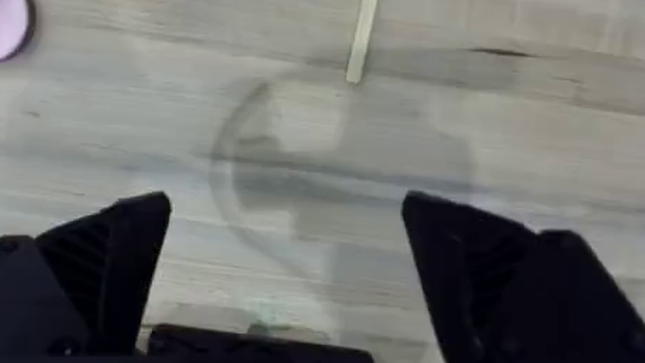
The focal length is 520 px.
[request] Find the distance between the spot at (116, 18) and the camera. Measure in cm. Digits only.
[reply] 39.9
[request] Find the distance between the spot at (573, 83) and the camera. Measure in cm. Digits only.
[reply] 44.3
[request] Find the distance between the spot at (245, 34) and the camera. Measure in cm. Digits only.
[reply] 41.1
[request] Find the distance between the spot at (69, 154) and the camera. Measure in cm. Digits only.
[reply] 41.5
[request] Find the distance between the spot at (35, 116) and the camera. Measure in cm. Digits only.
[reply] 40.7
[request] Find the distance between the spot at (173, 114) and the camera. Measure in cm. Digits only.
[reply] 41.7
